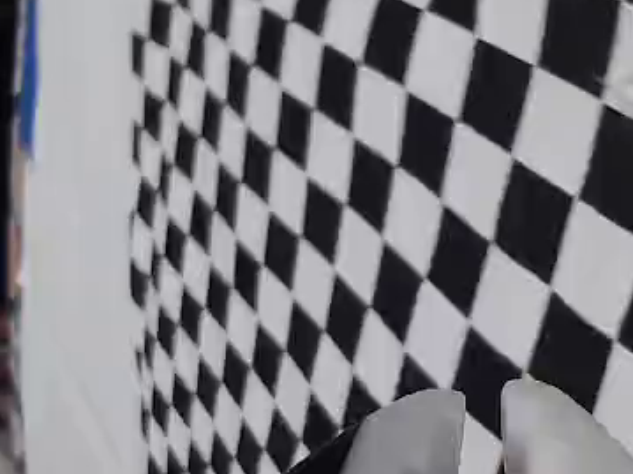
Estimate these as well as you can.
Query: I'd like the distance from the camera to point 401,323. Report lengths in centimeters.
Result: 24.6
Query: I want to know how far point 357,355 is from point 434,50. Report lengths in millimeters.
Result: 89
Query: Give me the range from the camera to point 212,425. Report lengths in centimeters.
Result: 36.9
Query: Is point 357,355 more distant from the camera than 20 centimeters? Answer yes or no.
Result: Yes
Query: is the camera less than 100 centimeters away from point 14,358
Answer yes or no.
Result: Yes
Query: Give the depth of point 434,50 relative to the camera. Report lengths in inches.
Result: 8.8
